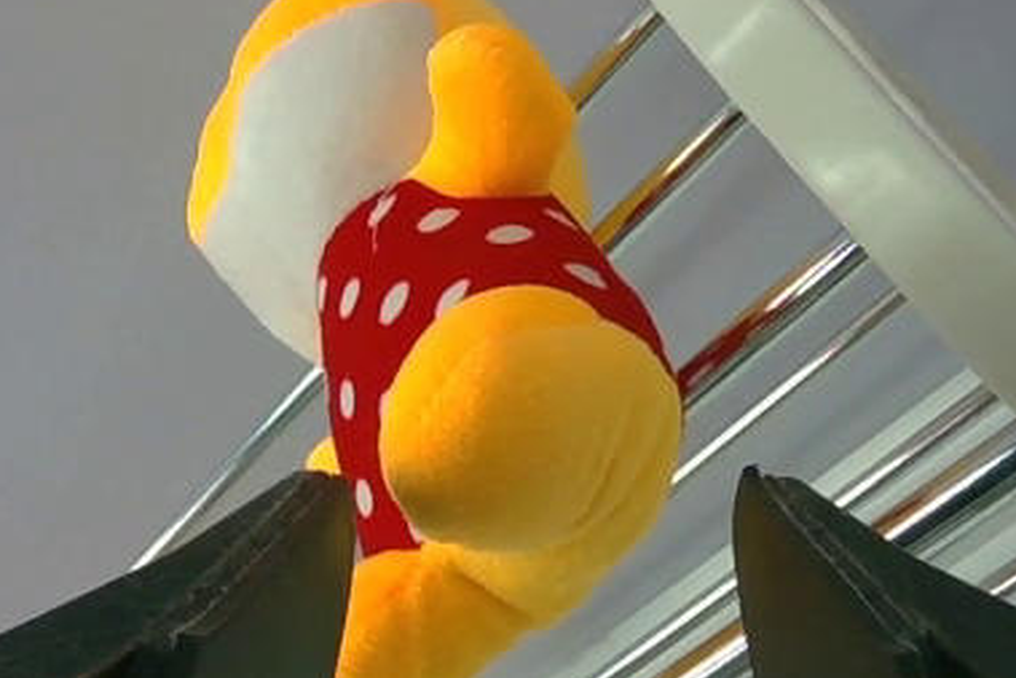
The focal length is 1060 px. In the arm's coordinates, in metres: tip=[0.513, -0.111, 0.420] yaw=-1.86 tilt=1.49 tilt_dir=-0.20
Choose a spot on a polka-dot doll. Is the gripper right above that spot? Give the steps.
Polka-dot doll: pixel (384, 202)
Going straight down, the gripper lands at: (532, 484)
Gap right in the image ≈ -0.039 m
Gap up in the image ≈ 0.075 m
Image right, in the arm's axes = (cos(yaw), sin(yaw)) = (cos(-1.86), sin(-1.86)) = (-0.285, -0.958)
Image up, in the arm's axes = (-sin(yaw), cos(yaw)) = (0.958, -0.285)
Move = gap right * image right + gap up * image up = -0.039 * (-0.285, -0.958) + 0.075 * (0.958, -0.285) = (0.083, 0.016) m
New position = tip + move = (0.513, -0.111) + (0.083, 0.016) = (0.596, -0.095) m
Length of the move = sqrt(0.083^2 + 0.016^2) = 0.085 m
Lined up (within 0.02 m)? 0.085 >= 0.02, so no
